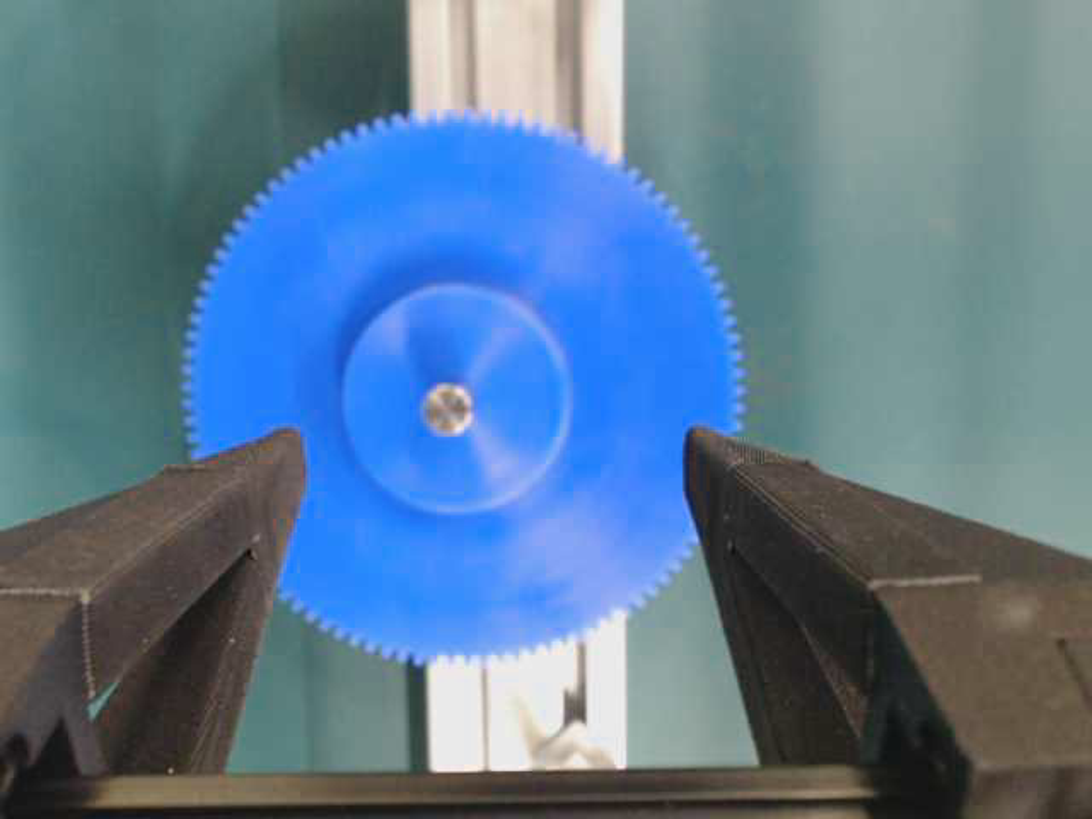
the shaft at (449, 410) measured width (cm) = 1
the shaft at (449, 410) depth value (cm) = 26
